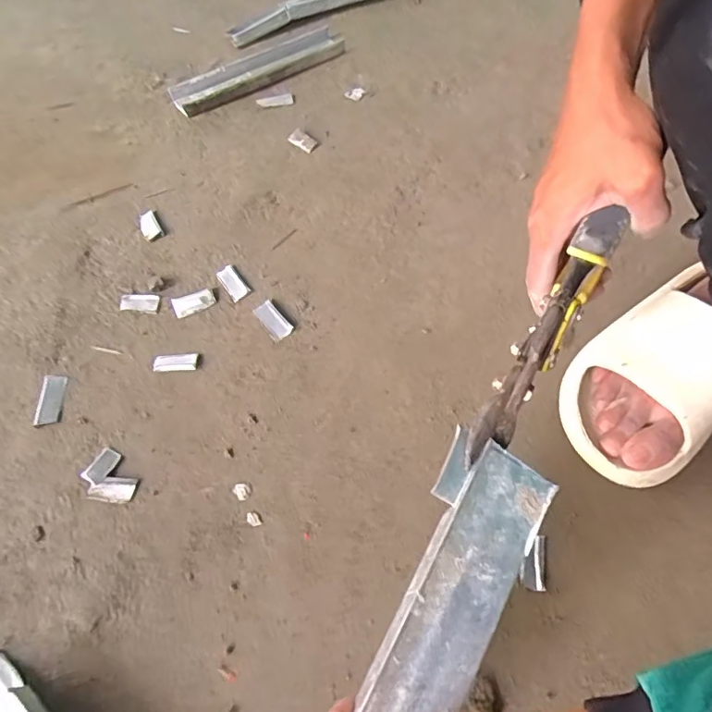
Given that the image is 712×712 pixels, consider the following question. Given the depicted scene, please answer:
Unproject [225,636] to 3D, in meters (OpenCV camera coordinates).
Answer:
(-0.097, 0.208, 0.381)

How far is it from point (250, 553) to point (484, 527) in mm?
217

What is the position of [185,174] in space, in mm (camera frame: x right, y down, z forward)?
(-207, -221, 625)

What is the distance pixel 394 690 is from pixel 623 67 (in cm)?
34.9

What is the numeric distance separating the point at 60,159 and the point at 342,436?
0.519 metres

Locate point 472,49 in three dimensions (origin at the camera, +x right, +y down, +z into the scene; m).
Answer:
(0.158, -0.415, 0.697)

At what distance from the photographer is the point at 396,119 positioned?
0.642 metres

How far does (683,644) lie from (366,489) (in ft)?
0.827

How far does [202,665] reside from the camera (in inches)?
14.66

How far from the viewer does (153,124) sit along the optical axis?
2.244ft

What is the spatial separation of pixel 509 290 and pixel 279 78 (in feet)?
1.454

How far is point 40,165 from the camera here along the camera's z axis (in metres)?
0.645

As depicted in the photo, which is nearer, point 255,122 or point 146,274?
point 146,274

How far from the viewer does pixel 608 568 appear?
39.1cm

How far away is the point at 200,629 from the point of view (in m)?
0.384

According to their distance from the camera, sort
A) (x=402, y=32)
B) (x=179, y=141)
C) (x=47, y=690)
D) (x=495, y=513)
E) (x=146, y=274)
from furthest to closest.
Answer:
(x=402, y=32) → (x=179, y=141) → (x=146, y=274) → (x=47, y=690) → (x=495, y=513)

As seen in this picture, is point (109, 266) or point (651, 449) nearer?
point (651, 449)

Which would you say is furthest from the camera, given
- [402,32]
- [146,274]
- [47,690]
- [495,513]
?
[402,32]

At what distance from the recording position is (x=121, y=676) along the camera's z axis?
36.9cm

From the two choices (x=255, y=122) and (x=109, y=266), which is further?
(x=255, y=122)

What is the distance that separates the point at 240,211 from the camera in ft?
1.925

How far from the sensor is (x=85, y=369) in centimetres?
49.9

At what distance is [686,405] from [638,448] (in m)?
0.048
